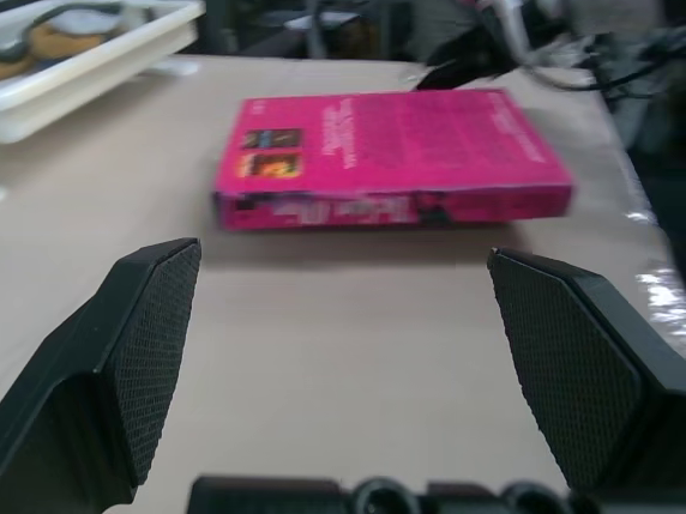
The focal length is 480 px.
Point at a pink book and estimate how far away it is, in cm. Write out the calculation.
Position in the image: (386, 155)
Opposite edges: (220, 164), (554, 153)
Size in pixels = sqrt((554 - 220)^2 + (164 - 153)^2) = 334 px
Physical size ≈ 22.3 cm
Depth = focal length * physical size / size in pixels = 480 * 22.3 / 334 = 32.0 cm
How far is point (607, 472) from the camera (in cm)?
6.6
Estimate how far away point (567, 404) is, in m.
0.074
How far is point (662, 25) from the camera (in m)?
0.337
